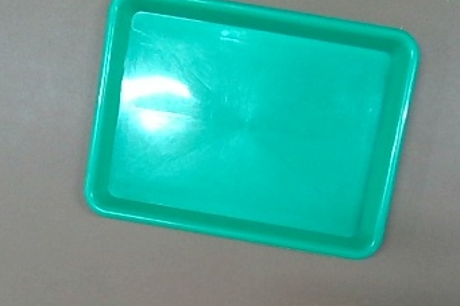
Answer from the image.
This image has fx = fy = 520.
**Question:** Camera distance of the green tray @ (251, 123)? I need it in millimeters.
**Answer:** 594

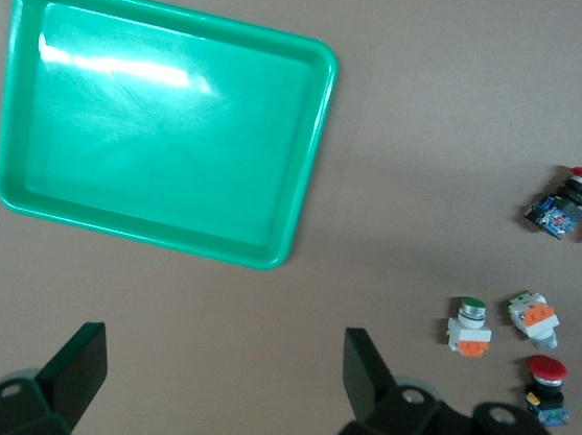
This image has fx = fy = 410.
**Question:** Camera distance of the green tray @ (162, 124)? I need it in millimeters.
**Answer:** 451

